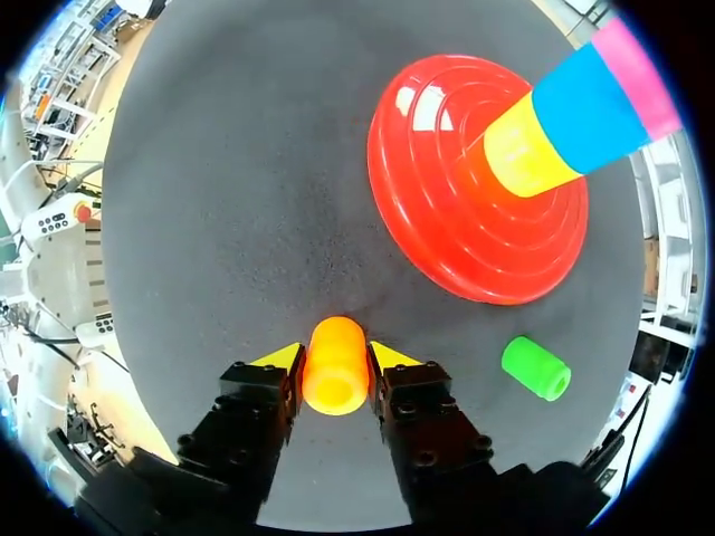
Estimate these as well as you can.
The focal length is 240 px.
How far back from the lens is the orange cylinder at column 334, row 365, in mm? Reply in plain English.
The camera sees the orange cylinder at column 334, row 365 at a depth of 83 millimetres.
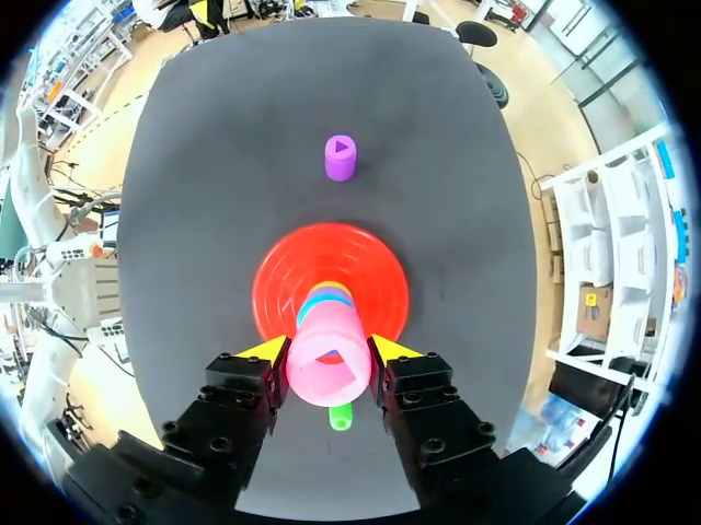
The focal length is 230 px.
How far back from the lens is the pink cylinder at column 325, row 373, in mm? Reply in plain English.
The camera sees the pink cylinder at column 325, row 373 at a depth of 95 millimetres.
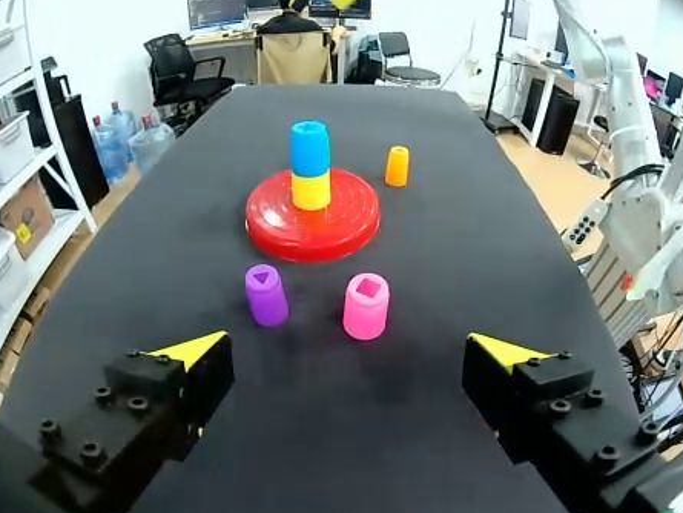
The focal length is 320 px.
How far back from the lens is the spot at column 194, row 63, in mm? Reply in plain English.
The camera sees the spot at column 194, row 63 at a depth of 2161 millimetres.
